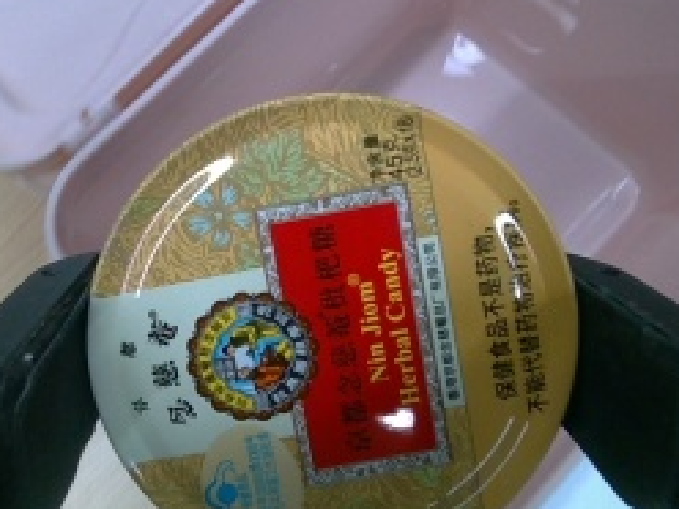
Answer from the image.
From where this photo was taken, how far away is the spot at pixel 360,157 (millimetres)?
It's about 81 millimetres away.
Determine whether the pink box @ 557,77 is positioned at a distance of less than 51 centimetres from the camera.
Yes
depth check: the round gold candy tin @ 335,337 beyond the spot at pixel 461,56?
No
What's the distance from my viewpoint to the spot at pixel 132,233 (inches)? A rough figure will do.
It's about 3 inches away.
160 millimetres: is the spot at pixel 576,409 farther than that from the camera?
No
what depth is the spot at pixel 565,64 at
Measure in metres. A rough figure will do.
Maybe 0.29 metres.
